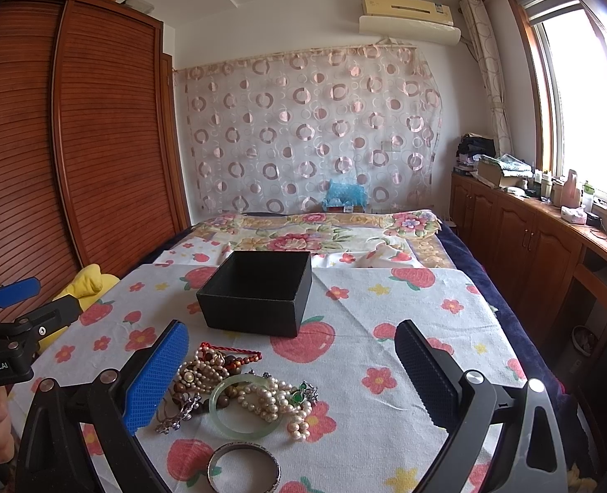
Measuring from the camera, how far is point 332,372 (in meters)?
0.247

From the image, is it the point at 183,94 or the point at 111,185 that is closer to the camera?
the point at 111,185

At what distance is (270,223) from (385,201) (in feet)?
3.670

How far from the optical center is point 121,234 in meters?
0.949

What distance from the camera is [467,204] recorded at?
1717mm

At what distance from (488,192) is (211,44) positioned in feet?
8.638

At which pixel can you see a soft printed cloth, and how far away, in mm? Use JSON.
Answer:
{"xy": [375, 387], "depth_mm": 222}

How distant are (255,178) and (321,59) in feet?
4.022

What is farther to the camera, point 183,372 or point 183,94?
point 183,94

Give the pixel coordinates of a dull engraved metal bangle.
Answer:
(244, 475)

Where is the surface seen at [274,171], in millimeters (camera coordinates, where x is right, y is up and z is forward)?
(-248, 656, 2153)

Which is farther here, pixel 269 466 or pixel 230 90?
pixel 230 90

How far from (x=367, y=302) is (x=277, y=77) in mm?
2126

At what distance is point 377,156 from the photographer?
199.9cm

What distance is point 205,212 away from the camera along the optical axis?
2.378m

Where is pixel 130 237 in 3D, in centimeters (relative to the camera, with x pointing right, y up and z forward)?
(-81.8, 4.9, 101.3)

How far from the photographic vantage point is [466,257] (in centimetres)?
98.6

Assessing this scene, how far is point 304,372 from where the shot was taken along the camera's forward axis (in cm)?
24.8

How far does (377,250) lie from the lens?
3.195 feet
